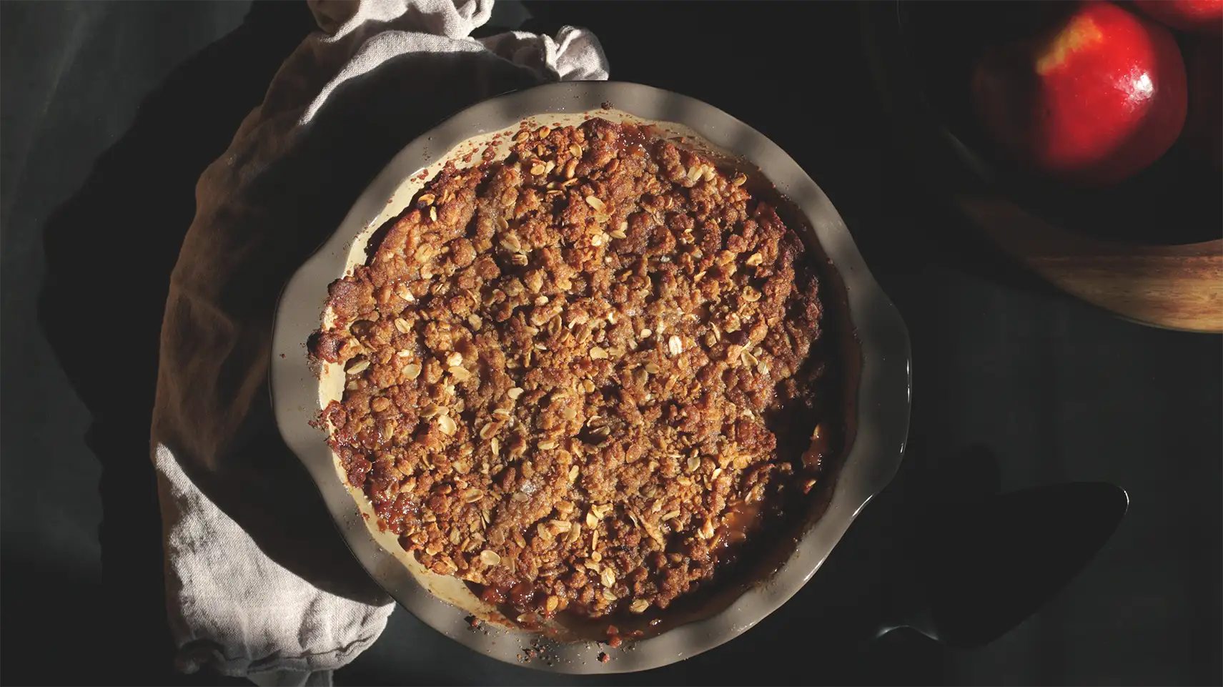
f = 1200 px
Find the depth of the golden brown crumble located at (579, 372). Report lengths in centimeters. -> Approx. 52.8 centimeters.
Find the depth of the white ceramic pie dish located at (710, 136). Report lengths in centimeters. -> Approx. 51.0 centimeters.
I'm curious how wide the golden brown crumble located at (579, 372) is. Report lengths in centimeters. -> Approx. 22.3 centimeters.
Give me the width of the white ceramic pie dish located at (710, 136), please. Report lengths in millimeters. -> Approx. 268 millimeters.
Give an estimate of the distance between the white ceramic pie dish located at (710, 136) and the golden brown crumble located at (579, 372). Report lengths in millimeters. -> Approx. 117 millimeters.
